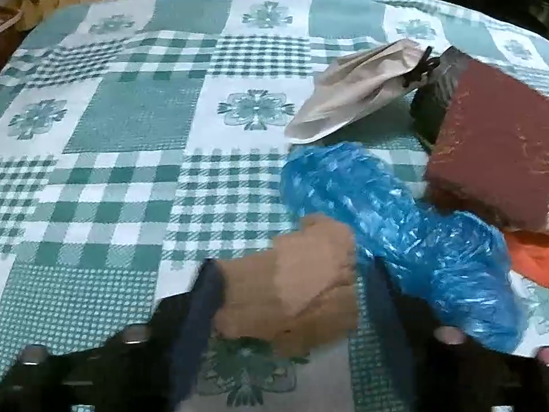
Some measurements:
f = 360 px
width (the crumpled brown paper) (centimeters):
4.2
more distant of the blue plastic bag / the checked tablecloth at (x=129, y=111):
checked tablecloth
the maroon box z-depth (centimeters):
14.4
